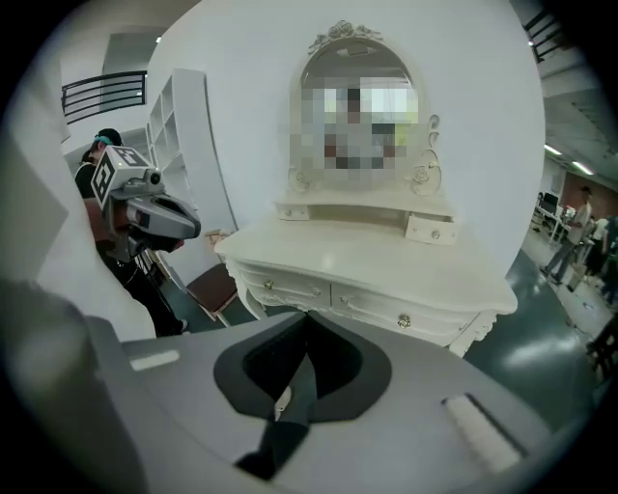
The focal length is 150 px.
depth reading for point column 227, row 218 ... 111 cm
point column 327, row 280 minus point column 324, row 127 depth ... -17 cm
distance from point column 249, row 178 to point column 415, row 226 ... 95 cm
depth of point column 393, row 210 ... 54 cm
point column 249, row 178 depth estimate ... 88 cm
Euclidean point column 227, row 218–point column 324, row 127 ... 99 cm
